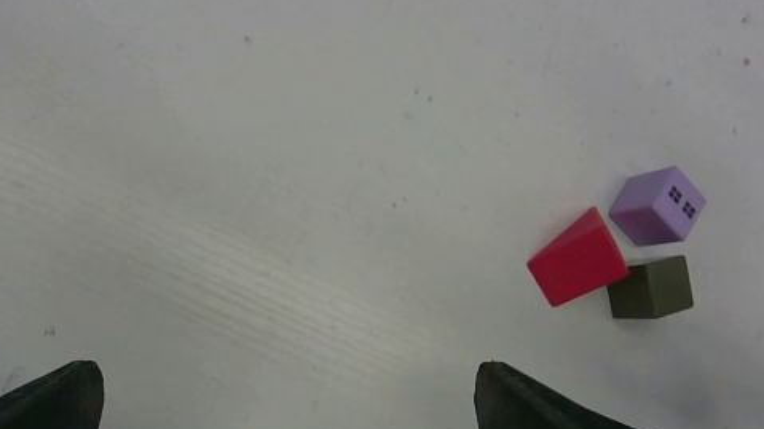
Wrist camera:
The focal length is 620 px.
If a curtain were drawn across the photo starting from the right edge, would the dark olive cube at x=654, y=291 be hidden before the centre is?
=> yes
If air were blown at the purple cube at x=659, y=203 from the outside inward toward the photo's middle, which way would the purple cube at x=659, y=203 be pushed, left or right?
=> left
If the robot kept only the left half of the image, would the dark olive cube at x=654, y=291 still be visible?
=> no
Scanning the photo from top to bottom, do you reach the purple cube at x=659, y=203 before the dark olive cube at x=654, y=291?
=> yes
